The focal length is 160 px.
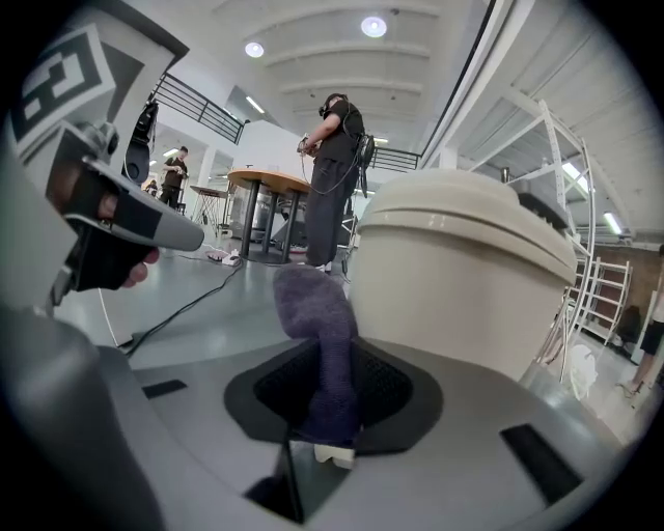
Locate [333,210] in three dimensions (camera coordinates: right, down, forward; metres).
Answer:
(0.004, -0.381, 1.146)

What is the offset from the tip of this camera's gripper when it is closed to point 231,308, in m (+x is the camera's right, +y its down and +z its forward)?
(-0.395, 0.139, 0.438)

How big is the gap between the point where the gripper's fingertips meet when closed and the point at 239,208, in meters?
2.822

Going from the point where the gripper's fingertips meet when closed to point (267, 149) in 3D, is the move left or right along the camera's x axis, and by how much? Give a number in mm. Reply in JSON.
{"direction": "left", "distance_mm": 1844}

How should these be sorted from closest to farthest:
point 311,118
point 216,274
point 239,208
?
point 216,274 < point 239,208 < point 311,118

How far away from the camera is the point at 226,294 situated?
640 mm

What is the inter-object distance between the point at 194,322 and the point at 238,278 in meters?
0.492

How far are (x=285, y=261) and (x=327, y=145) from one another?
111.2 centimetres

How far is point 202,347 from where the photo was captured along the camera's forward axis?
1.021 ft

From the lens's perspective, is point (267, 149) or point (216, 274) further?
point (267, 149)

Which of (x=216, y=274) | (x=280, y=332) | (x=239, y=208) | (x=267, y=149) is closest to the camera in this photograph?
(x=280, y=332)

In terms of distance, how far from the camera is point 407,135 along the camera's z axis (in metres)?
5.345

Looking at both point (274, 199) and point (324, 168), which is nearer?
point (324, 168)

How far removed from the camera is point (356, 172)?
1.141 meters

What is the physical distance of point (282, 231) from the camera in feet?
6.884

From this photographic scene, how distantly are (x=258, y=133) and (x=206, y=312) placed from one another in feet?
17.968

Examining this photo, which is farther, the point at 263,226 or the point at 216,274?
the point at 263,226

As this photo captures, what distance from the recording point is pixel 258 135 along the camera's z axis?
3.693 m

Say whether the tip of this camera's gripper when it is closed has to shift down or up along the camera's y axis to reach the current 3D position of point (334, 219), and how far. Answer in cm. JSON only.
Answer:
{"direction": "up", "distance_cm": 37.0}

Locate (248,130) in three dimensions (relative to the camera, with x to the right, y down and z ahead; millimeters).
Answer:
(-2708, -4181, 3771)

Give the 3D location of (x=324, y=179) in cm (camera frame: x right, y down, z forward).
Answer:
(-6.5, -59.3, 107.5)

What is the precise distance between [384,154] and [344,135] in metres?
4.639

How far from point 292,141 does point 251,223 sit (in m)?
3.578

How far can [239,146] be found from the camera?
3.881 metres

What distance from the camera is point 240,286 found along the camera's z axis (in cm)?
75.7

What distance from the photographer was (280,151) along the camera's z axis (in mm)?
3593

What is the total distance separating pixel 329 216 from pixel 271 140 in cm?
430.3
